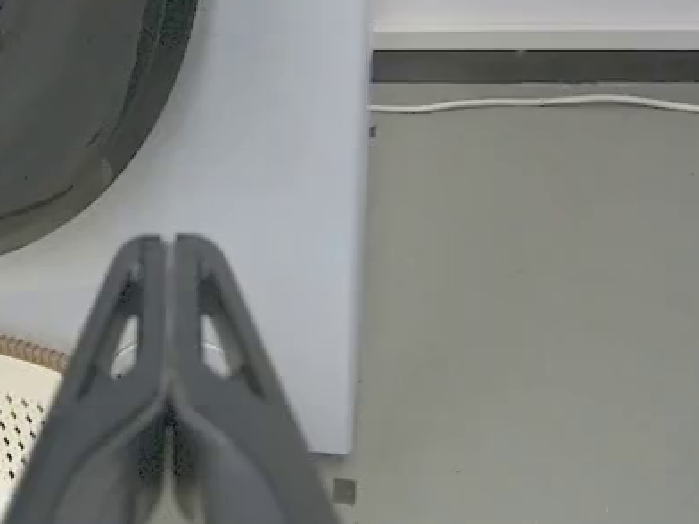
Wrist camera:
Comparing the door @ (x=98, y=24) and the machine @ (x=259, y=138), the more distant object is the machine.
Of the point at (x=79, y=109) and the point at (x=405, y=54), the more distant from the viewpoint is the point at (x=405, y=54).
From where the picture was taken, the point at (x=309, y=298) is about 535mm away.
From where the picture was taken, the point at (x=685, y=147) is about 966mm away.
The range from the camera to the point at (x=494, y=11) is 993mm.
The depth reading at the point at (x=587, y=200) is 906mm.
